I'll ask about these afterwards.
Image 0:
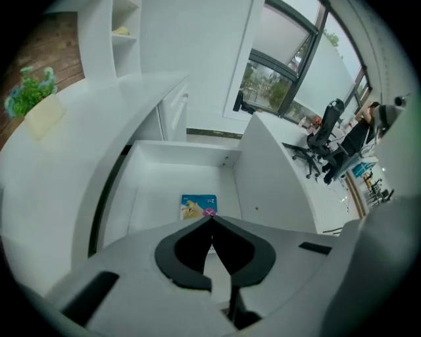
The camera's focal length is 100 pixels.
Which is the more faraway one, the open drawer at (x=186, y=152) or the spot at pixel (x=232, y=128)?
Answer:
The farther one is the spot at pixel (x=232, y=128).
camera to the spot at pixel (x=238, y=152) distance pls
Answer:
28.3cm from the camera.
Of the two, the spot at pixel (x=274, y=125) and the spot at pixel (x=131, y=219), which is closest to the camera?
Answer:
The spot at pixel (x=131, y=219) is the nearer one.
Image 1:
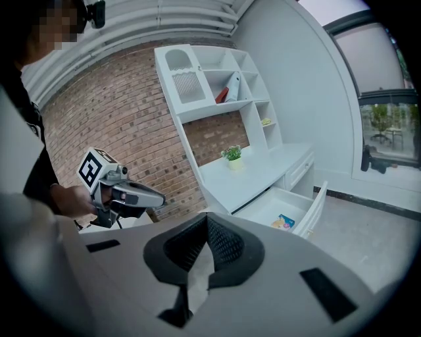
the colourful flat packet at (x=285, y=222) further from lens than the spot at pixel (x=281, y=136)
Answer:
No
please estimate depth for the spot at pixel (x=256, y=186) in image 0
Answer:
That's 20.0cm.
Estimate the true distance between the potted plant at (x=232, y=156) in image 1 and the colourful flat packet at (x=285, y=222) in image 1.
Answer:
They're about 54.9cm apart.
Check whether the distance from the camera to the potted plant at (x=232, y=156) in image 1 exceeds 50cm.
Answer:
Yes
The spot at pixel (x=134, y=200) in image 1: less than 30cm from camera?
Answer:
Yes
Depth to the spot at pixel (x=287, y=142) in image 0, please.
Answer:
It's about 149.1cm away.
